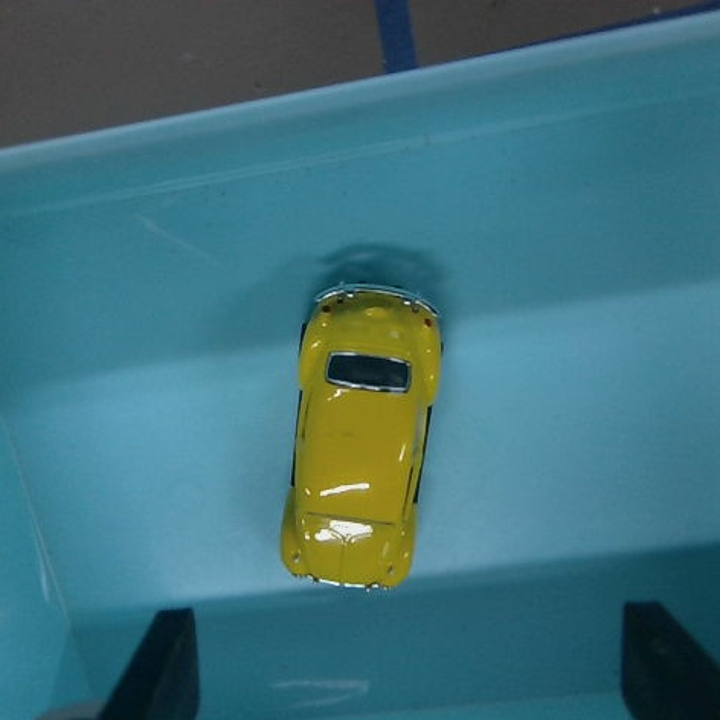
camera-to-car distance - 8.2 inches.
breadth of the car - 1.6 inches.
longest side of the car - 3.8 inches.
